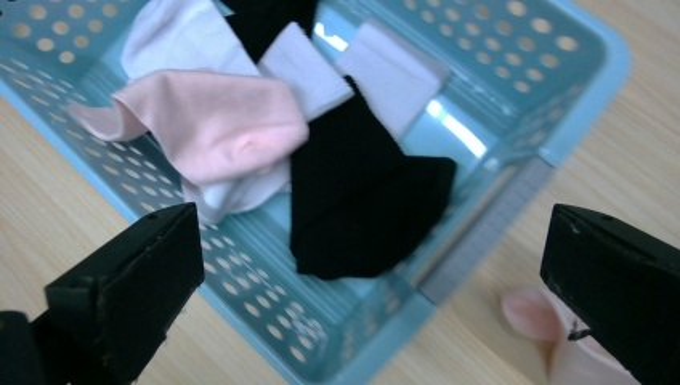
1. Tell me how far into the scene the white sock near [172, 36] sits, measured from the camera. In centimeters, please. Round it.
about 26 centimeters
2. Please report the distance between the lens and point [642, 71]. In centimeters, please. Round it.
about 23 centimeters
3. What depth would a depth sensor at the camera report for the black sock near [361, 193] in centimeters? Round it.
about 22 centimeters
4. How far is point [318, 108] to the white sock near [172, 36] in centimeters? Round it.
about 13 centimeters
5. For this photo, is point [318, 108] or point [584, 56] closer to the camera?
point [584, 56]
